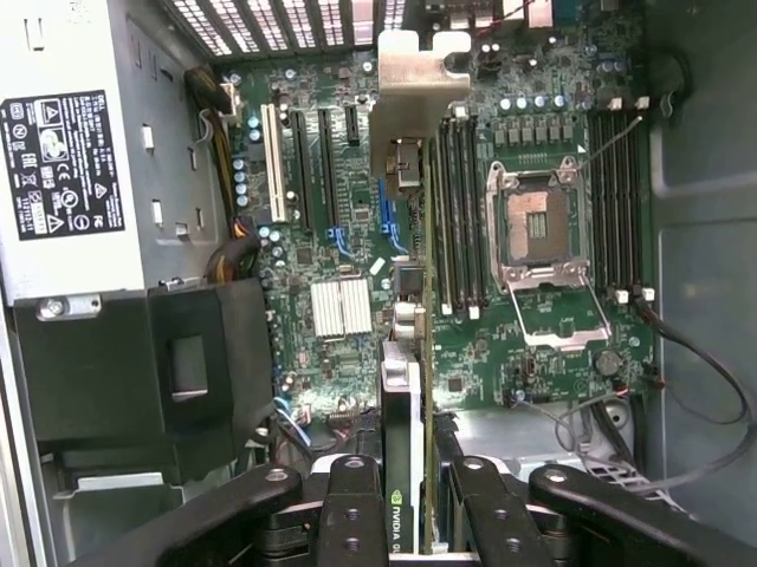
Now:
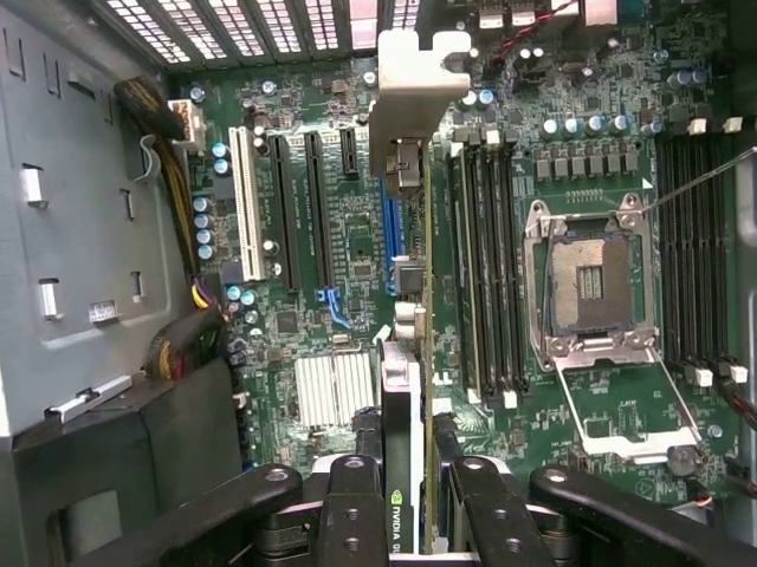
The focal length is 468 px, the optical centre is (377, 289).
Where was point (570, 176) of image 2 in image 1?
[521, 143]
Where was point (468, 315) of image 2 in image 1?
[442, 248]
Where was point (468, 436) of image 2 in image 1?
[444, 344]
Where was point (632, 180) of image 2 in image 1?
[569, 146]
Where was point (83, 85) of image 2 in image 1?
[167, 72]
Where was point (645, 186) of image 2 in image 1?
[579, 150]
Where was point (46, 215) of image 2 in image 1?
[154, 158]
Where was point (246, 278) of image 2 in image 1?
[274, 219]
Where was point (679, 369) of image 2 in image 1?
[604, 290]
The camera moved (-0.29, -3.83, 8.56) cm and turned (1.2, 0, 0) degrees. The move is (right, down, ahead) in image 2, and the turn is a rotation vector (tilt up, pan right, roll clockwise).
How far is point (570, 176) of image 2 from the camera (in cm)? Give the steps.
In image 1: (521, 143)
Lens distortion: small
Corrected for the turn = (521, 143) rotated by (-1.2, 0, 0) degrees = (520, 154)
Disparity in x = 520 - 570 = -50 px
Pixels from centre = 520 - 377 = 143 px
Depth = (focal length × move right - pixels from centre × move ahead) / disparity = (468 × (-0.29) - 143 × 8.56) / (-50) = (-135.72 - 1224.08) / (-50) = -1359.8 / (-50) = 27.2 cm
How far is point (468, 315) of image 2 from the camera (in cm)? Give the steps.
In image 1: (442, 248)
Lens distortion: small
Corrected for the turn = (442, 248) rotated by (-1.2, 0, 0) degrees = (442, 258)
Disparity in y = 258 - 315 = -57 px
Pixels from centre = 258 - 289 = -31 px
Depth = (focal length × move down - pixels from centre × move ahead) / disparity = (468 × (-3.83) - (-31) × 8.56) / (-57) = (-1792.44 - (-265.36)) / (-57) = -1527.08 / (-57) = 26.8 cm
